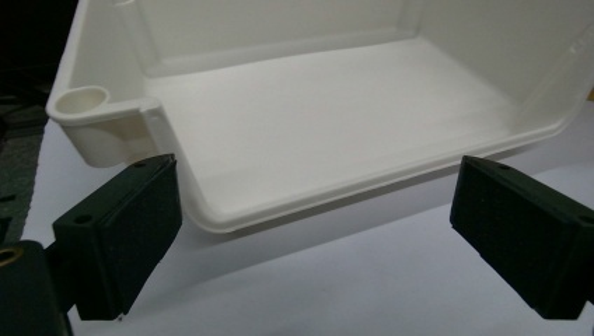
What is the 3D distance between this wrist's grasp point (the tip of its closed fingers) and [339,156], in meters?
0.091

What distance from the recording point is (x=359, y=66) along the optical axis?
0.275 metres

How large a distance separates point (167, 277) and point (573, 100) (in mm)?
249

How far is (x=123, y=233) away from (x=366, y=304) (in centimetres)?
11.0

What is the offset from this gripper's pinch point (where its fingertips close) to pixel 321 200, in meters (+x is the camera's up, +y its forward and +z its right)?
(-0.015, 0.043, 0.003)

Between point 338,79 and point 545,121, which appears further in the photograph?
point 338,79

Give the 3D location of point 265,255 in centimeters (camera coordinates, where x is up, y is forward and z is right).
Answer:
(-4.3, 15.1, -1.6)

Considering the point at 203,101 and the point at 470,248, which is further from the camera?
the point at 203,101

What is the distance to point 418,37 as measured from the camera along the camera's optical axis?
1.042ft

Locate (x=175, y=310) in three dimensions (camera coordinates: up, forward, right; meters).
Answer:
(-0.062, 0.133, -0.053)

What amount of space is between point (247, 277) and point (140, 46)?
203 mm

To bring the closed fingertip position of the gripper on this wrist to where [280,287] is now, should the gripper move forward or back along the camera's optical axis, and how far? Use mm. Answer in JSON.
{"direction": "forward", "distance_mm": 29}

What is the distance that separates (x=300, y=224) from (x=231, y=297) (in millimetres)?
50

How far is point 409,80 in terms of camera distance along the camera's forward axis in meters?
0.263

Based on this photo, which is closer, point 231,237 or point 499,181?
point 499,181

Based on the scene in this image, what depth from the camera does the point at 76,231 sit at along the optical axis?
0.191ft

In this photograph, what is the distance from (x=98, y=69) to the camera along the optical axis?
0.150m

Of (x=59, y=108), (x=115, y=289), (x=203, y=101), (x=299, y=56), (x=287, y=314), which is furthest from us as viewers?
(x=299, y=56)

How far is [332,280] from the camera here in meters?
0.144

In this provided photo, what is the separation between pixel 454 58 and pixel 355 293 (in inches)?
9.83

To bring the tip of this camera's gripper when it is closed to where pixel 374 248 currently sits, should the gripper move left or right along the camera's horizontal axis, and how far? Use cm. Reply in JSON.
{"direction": "right", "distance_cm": 3.0}

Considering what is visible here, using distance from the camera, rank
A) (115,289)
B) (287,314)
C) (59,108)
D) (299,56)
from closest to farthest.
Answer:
(115,289), (59,108), (287,314), (299,56)

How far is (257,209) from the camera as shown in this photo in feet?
0.465

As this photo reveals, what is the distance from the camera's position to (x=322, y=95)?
24.4 centimetres

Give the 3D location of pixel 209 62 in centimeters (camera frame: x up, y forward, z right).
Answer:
(9.4, 27.0, -7.8)

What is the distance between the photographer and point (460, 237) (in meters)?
0.162

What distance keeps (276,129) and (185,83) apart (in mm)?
94
